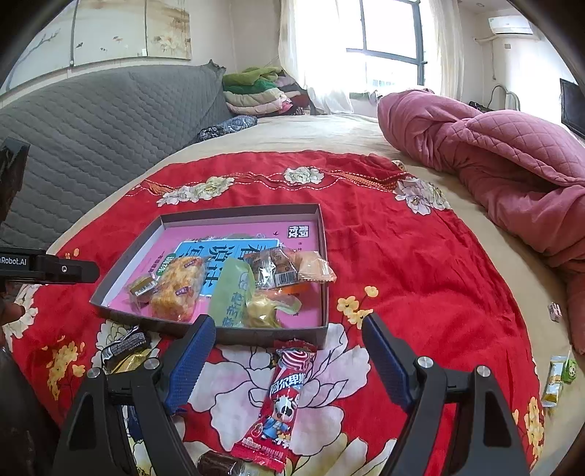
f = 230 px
[request] distance from camera to pixel (159, 306)?
[reply] 21.0 cm from the camera.
[request] Quick one: depth of pixel (116, 221)?
[reply] Roughly 43.0 cm from the viewpoint.
[request] What distance separates pixel (165, 95) from the camera?
[reply] Estimated at 84.9 cm.
[request] Say the depth of pixel (226, 302).
[reply] Somewhere near 21.1 cm.
[request] distance camera pixel (350, 395)
[reply] The camera is 15.0 cm from pixel (350, 395).
